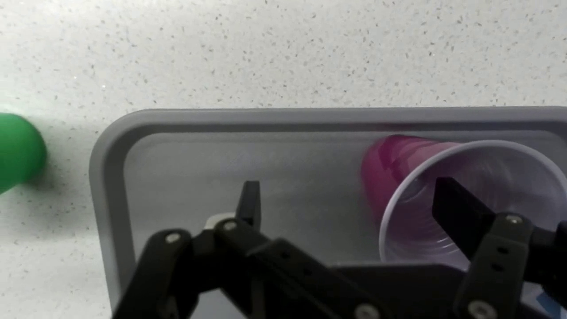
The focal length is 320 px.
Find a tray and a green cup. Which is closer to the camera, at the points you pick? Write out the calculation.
Tray: pixel (176, 157), depth: about 26.7 cm
Green cup: pixel (22, 145), depth: about 24.3 cm
Depths: 24.3 < 26.7
Closer to the camera: green cup
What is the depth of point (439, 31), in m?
0.245
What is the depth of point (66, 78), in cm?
25.3
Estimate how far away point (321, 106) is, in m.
0.259
